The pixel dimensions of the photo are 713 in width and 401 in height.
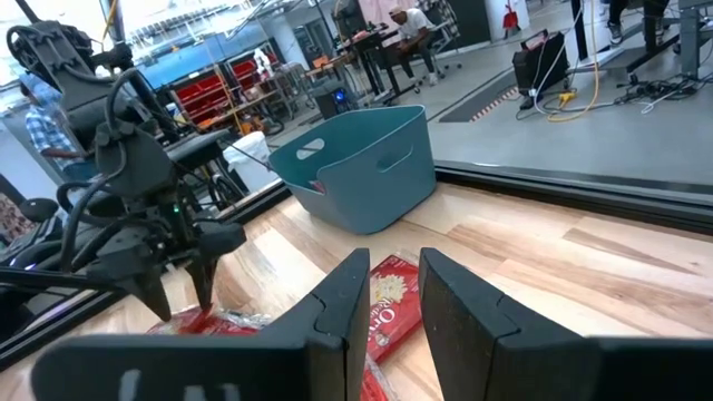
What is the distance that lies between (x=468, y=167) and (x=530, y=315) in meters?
0.484

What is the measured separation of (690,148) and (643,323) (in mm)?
1900

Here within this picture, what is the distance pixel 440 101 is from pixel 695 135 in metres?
2.181

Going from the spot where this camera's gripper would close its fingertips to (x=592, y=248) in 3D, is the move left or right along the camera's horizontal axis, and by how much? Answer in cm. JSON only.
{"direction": "right", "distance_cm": 19.4}

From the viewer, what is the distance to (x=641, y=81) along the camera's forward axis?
234.5 cm

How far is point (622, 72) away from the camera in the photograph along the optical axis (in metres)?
2.588

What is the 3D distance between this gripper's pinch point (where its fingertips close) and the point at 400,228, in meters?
0.375

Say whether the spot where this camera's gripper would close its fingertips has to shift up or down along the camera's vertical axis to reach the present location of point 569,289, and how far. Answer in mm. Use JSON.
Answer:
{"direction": "down", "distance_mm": 51}

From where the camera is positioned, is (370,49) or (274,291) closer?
(274,291)

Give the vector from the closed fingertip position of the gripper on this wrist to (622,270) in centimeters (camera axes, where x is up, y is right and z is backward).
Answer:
(-3.5, 19.7, -17.4)

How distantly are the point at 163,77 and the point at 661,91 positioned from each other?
458.1cm

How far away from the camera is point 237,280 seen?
0.531 metres

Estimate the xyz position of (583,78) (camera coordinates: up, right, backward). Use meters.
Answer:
(0.976, 1.769, -2.844)

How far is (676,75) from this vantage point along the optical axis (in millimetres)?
2163

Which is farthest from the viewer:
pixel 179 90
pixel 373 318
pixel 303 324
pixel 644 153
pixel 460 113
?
pixel 179 90

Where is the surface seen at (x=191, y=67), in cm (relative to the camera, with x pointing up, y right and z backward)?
(160.5, -201.3, -429.9)

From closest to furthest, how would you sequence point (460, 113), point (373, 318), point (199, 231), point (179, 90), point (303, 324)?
point (303, 324), point (373, 318), point (199, 231), point (460, 113), point (179, 90)

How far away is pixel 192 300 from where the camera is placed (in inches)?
20.93

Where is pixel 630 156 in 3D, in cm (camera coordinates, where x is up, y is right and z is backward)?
(21.8, 129.9, -172.6)

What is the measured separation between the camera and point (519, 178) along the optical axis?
444 millimetres

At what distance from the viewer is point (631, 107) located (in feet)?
7.097

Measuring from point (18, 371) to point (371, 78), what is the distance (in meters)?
3.983

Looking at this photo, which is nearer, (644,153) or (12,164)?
(644,153)

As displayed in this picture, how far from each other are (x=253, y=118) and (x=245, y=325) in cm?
446.9

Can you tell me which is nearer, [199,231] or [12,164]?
[199,231]

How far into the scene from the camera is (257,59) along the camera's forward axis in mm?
4609

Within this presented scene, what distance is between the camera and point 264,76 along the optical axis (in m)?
4.650
